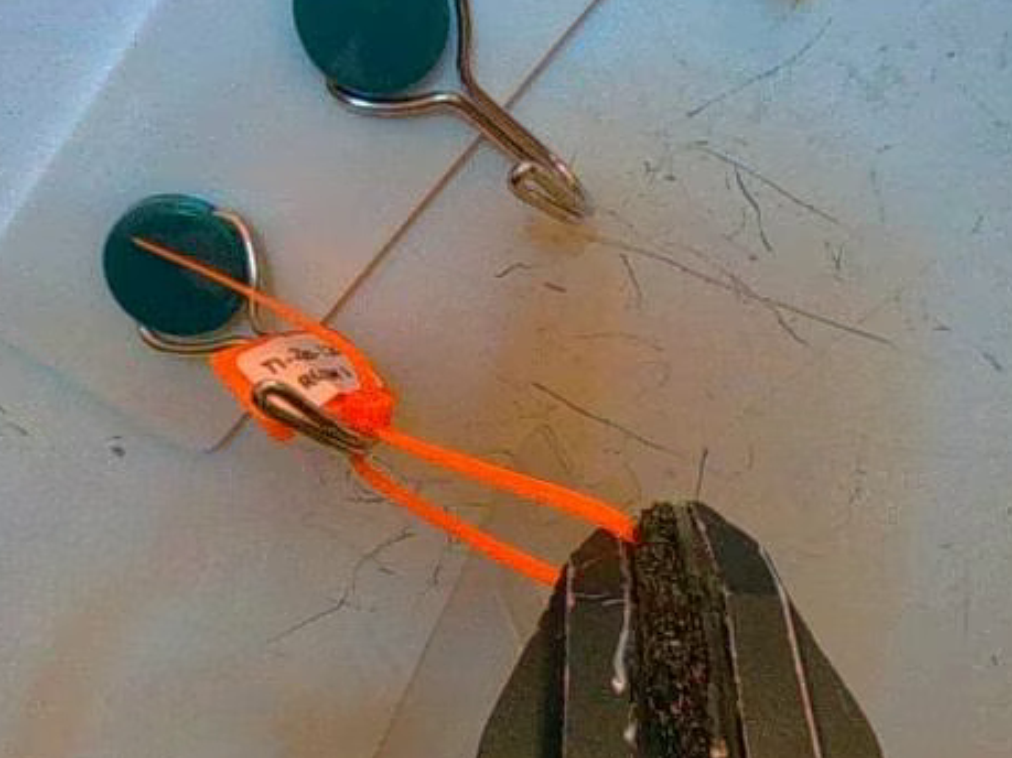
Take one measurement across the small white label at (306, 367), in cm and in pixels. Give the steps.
True span ~ 1.4 cm
Opposite edges: (249, 349), (359, 384)
Apparent span = sqrt((359 - 249)**2 + (384 - 349)**2) = 115 px
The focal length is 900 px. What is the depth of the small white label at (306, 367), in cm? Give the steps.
Depth = focal length * true span / apparent span = 900 * 1.4 / 115 = 11.0 cm
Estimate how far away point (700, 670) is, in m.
0.077
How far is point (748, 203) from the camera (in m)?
0.120
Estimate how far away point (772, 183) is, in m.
0.120
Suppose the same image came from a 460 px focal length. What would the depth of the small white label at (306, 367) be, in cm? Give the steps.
Depth = focal length * true span / apparent span = 460 * 1.4 / 115 = 5.6 cm
